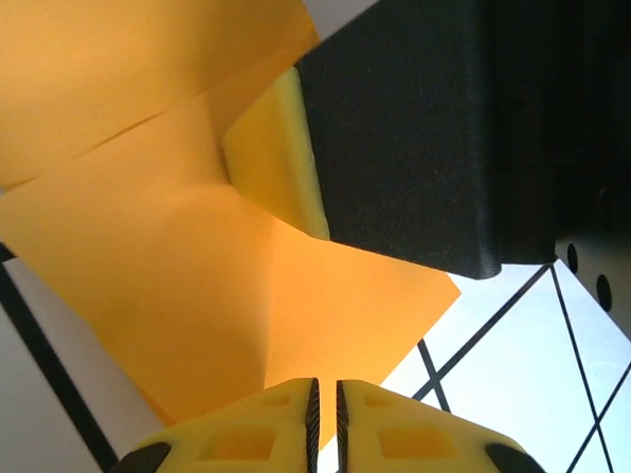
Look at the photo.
does the camera sit more than 0.2 m from the surface at (77,380)
a. Yes
b. No
b. No
How far is the surface at (173,50) from where the picture was taken?
a. 0.108 m
b. 0.057 m
c. 0.030 m
a. 0.108 m
nearer the camera? the surface at (1,274) or the surface at (235,216)
a. the surface at (1,274)
b. the surface at (235,216)
a. the surface at (1,274)
Where along the depth axis is the surface at (311,122), counting from the camera?
a. 0.039 m
b. 0.080 m
b. 0.080 m
Judging from the image, how far is the surface at (311,122) from the surface at (173,50)?
a. 0.197 m
b. 0.382 m
c. 0.052 m
d. 0.102 m
c. 0.052 m
